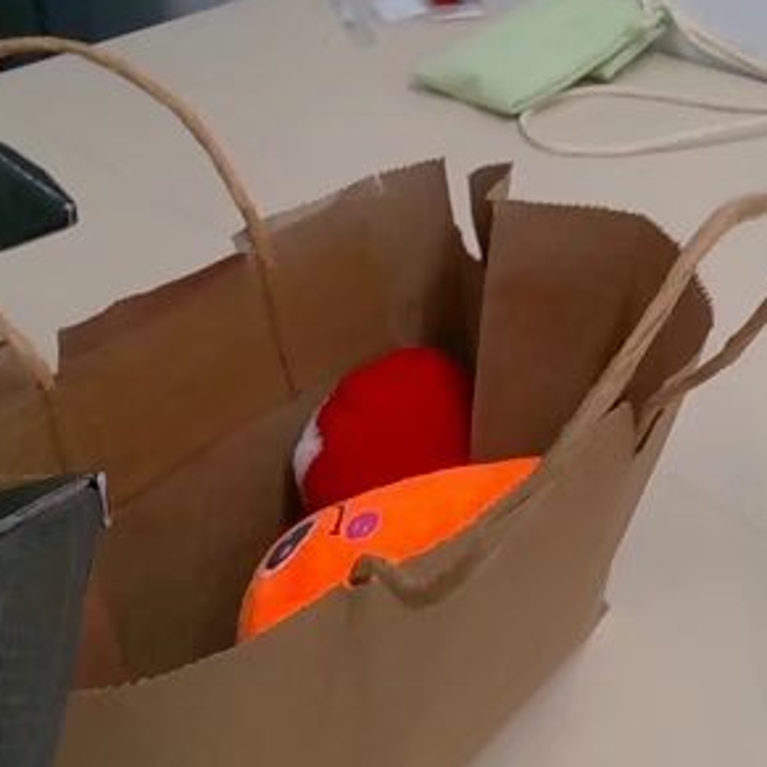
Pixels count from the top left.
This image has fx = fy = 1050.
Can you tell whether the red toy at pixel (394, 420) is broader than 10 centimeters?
No
